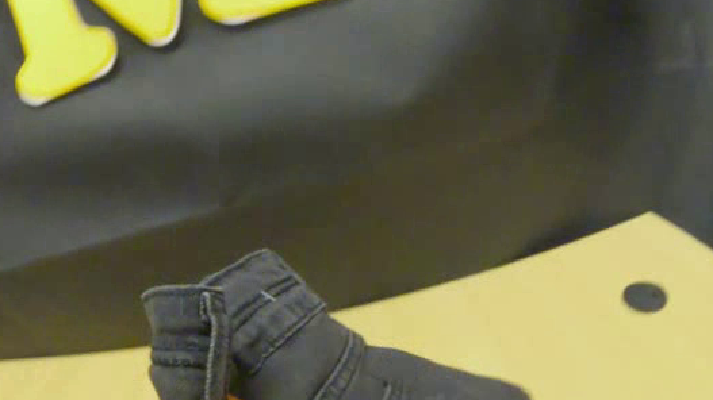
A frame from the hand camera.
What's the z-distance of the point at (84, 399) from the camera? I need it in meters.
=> 0.372 m or so.
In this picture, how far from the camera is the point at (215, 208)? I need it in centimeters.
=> Its depth is about 39.3 cm.
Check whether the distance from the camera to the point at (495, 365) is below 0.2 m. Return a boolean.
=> false
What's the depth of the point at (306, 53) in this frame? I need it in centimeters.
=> It's roughly 35.4 cm from the lens.
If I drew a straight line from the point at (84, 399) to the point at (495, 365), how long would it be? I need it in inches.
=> Roughly 17.4 in.
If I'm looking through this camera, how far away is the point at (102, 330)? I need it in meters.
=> Its depth is about 0.439 m.
